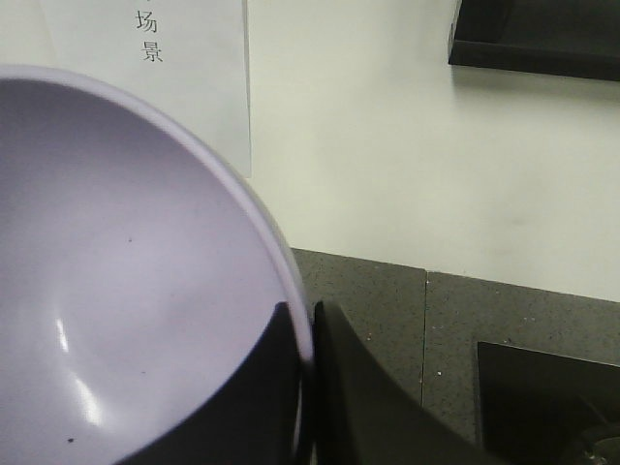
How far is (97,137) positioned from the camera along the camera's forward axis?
0.13m

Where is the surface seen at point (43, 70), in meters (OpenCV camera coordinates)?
(-0.063, -0.035, 0.114)

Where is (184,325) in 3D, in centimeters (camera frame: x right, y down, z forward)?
(-3.9, 3.4, 15.1)

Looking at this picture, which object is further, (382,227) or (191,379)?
(382,227)

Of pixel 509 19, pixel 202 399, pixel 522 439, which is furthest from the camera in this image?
pixel 522 439

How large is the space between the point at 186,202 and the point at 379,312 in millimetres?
494

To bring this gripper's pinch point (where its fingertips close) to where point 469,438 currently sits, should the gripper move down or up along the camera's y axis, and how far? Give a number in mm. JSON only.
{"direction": "down", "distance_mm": 189}

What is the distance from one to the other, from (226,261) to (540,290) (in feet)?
1.95

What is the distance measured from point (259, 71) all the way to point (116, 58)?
0.16 metres

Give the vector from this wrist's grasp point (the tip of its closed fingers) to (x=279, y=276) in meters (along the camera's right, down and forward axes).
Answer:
(-0.007, -0.017, -0.014)

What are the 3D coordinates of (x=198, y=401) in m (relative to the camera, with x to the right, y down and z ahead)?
(-0.034, 0.056, 0.148)

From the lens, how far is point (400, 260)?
2.159ft

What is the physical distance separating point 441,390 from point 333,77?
0.35 meters

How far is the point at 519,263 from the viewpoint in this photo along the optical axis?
617 millimetres

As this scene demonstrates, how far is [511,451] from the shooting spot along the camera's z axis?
0.47 m

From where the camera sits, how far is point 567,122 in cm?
49.0

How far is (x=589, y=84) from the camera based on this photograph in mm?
463

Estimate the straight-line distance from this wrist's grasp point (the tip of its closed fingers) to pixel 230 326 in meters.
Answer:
0.03

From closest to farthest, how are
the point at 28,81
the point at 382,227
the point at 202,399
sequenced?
the point at 28,81, the point at 202,399, the point at 382,227

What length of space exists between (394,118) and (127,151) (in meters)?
0.43

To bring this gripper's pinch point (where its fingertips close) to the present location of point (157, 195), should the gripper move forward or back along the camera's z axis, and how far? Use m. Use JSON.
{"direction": "forward", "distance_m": 0.020}

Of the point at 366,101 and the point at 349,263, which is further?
the point at 349,263

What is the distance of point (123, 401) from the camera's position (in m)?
0.15

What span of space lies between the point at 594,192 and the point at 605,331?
178mm

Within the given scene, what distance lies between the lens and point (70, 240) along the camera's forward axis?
0.498ft

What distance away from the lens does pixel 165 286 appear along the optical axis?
15.1 cm
